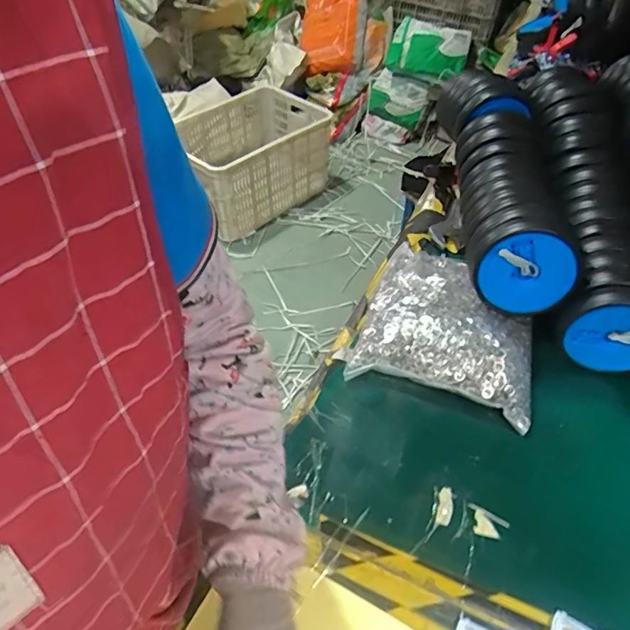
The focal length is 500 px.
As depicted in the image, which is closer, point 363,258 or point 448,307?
point 448,307

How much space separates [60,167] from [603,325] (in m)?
0.64

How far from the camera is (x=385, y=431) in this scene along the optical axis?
24.09 inches

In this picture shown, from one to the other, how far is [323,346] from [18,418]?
1.39 m

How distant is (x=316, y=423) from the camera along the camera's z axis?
619 millimetres

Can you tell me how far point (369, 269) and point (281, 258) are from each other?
14.18 inches

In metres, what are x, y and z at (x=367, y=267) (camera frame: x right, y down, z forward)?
(0.197, -0.178, 1.849)

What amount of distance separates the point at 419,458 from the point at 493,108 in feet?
2.16

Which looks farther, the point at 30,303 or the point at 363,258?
the point at 363,258

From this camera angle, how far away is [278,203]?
2024mm

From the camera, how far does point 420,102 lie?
89.35 inches

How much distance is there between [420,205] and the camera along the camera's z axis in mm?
975

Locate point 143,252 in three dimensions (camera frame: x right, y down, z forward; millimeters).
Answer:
(-81, -30, 235)

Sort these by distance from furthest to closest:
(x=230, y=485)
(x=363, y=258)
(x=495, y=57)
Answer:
1. (x=495, y=57)
2. (x=363, y=258)
3. (x=230, y=485)

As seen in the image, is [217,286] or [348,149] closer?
[217,286]

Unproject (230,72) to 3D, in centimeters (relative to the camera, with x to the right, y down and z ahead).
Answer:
(-44.7, -127.4, 261.8)

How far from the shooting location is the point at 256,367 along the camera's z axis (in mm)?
385

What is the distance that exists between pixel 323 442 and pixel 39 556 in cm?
40.4

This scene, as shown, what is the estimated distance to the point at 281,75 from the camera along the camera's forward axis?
238.1cm

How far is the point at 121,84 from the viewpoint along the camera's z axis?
0.21 metres

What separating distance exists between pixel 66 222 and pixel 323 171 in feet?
6.73

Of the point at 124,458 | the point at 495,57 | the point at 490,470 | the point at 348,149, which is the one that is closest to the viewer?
the point at 124,458

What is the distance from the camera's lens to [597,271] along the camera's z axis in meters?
0.64
